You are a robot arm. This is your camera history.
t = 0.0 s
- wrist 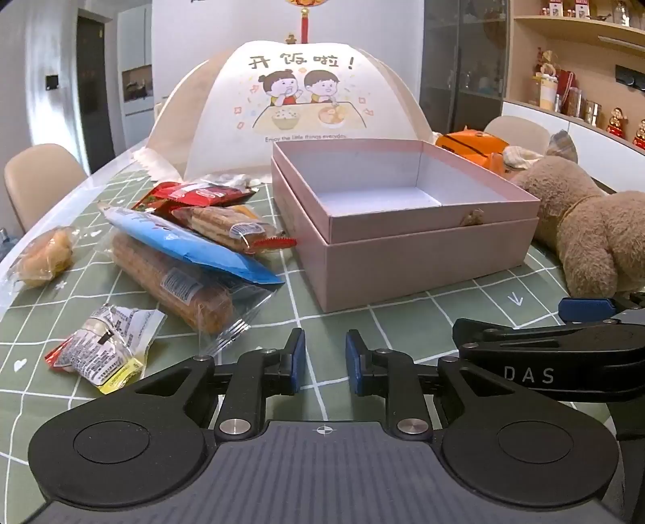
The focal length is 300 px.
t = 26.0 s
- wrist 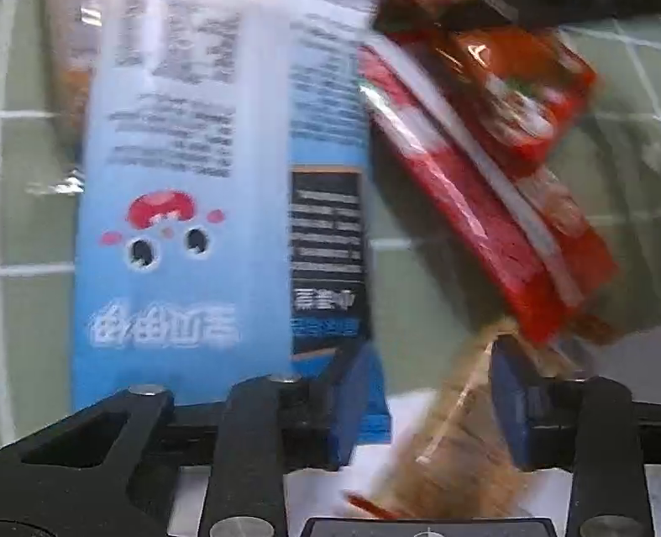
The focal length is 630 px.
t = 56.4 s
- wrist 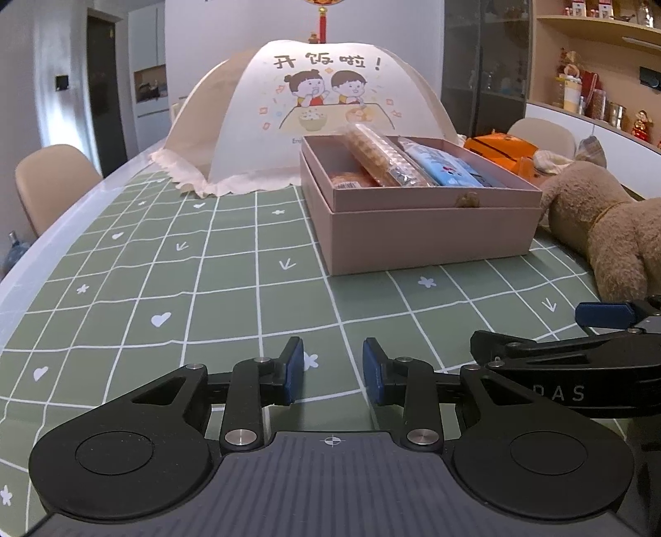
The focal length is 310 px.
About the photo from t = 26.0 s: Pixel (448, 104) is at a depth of 0.196 m.
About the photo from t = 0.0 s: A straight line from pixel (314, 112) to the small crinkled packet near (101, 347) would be 0.405 m long.
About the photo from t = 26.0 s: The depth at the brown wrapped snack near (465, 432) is 0.186 m.
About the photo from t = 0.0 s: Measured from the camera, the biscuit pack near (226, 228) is 0.209 m away.
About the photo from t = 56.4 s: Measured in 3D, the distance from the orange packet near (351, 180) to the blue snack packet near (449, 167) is 0.095 m.
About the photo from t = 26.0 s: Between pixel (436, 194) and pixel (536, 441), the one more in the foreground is pixel (536, 441).
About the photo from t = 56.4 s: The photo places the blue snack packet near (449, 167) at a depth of 0.268 m.
